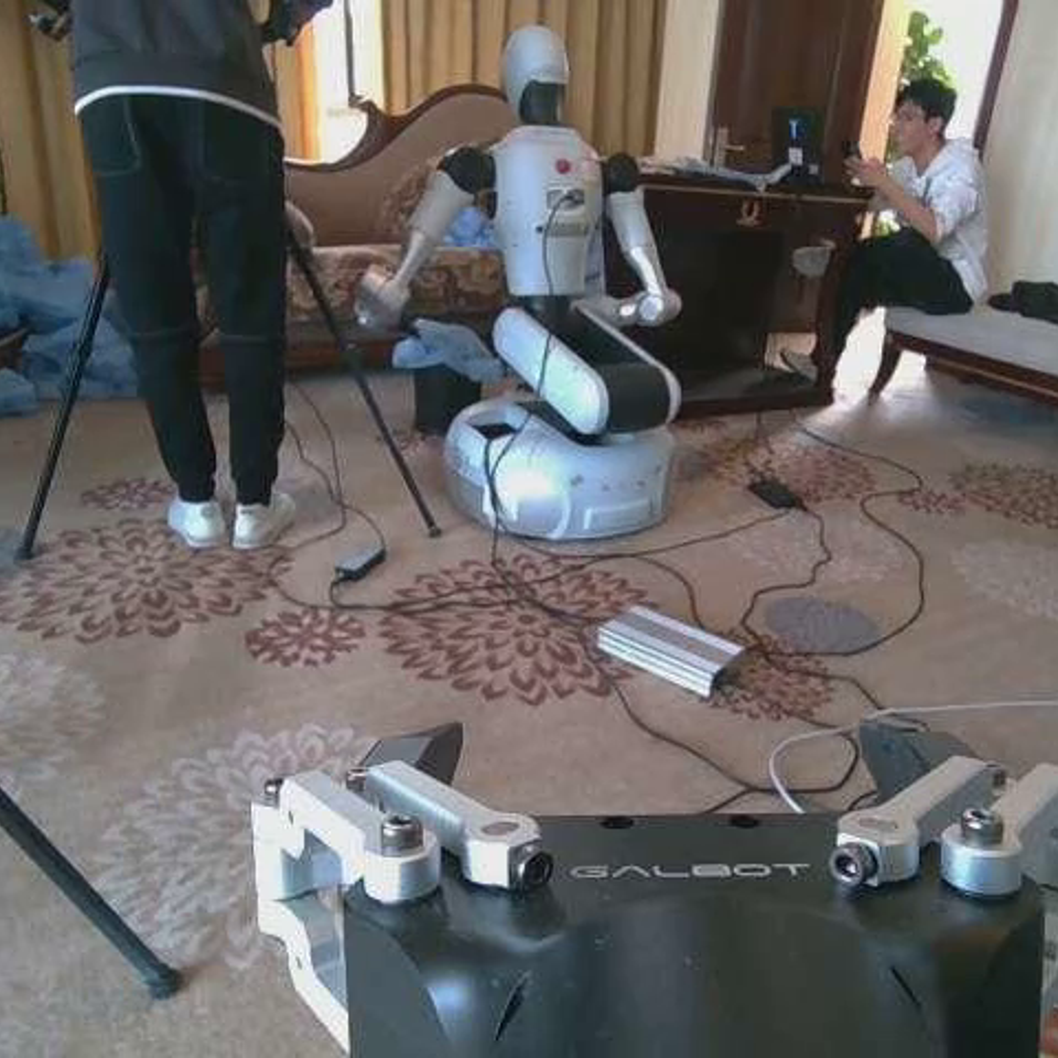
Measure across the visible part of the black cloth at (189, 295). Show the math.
Actual size ≈ 79.5 cm
Endpoints: (180, 97), (200, 502)
Apparent size = √((200 - 180)² + (502 - 97)²) = 405 px
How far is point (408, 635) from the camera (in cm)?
166.1
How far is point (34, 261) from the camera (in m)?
2.858
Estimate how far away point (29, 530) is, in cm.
179.6
